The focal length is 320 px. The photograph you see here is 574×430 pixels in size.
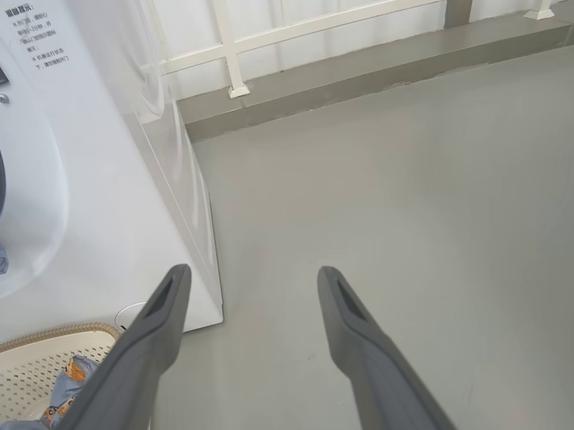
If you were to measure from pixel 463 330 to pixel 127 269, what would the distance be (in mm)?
479

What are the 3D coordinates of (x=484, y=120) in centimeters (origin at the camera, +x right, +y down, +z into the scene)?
(50.5, -24.2, 88.0)

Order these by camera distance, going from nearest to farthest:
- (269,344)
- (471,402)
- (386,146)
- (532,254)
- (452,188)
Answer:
(471,402), (269,344), (532,254), (452,188), (386,146)

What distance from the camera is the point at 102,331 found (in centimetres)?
41.4

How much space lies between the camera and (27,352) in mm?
419

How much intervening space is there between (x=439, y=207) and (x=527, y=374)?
0.327 metres

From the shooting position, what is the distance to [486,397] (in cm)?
41.5

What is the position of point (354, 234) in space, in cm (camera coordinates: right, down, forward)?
(13.2, 3.9, 65.3)

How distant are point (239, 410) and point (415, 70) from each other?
1.100m

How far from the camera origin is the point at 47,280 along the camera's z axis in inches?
14.71

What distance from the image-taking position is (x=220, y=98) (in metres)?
1.089

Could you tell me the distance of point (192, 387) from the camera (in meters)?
0.467

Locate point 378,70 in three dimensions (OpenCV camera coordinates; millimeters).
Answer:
(289, -458, 1061)

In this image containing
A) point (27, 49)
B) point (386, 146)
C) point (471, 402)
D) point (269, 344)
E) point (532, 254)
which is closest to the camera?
point (27, 49)

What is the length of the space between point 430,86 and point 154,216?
1.023 m

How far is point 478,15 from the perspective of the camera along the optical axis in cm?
124.4

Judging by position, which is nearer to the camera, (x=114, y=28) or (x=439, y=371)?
(x=114, y=28)

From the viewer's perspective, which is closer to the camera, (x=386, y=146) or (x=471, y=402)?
(x=471, y=402)

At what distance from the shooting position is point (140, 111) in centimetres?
34.6

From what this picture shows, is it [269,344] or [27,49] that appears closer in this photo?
[27,49]

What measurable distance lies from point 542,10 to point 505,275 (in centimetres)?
119.1

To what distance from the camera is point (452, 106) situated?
958mm

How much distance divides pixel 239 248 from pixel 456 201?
44.4 cm
